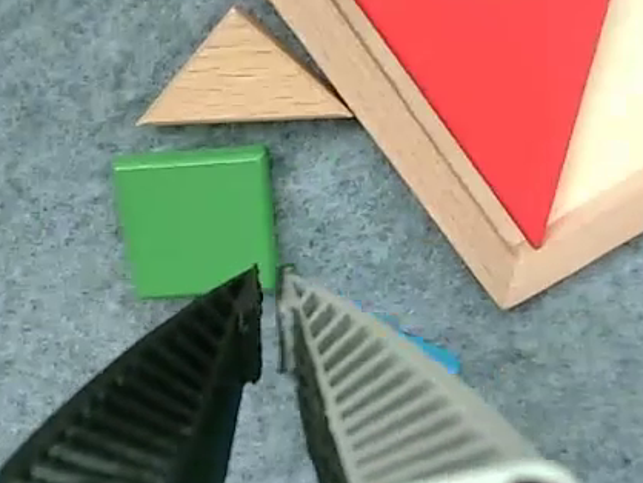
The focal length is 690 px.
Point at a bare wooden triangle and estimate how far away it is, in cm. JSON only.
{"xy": [243, 79], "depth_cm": 14.9}
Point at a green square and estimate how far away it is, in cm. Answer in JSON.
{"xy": [194, 220], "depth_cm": 16.2}
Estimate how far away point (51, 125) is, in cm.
16.5
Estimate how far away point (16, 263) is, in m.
0.18
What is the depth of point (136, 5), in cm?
15.4
